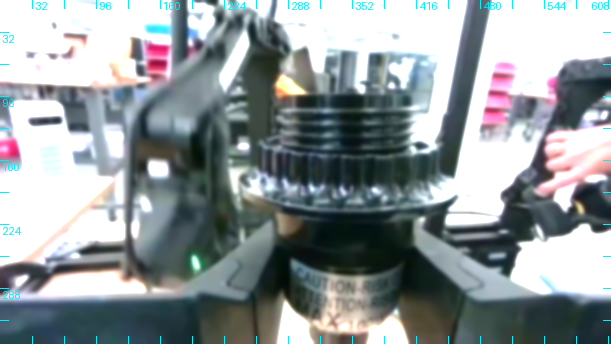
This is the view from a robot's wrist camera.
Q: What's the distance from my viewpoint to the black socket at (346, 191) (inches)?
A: Roughly 3 inches.
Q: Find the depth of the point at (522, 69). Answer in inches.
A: That's 168 inches.
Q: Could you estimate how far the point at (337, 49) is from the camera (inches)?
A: The depth is 182 inches.
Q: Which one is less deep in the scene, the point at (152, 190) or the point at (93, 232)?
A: Closer: the point at (152, 190)
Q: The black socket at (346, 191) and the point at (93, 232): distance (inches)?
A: The distance is about 29 inches.
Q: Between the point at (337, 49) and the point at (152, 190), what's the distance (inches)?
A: Looks like 188 inches.
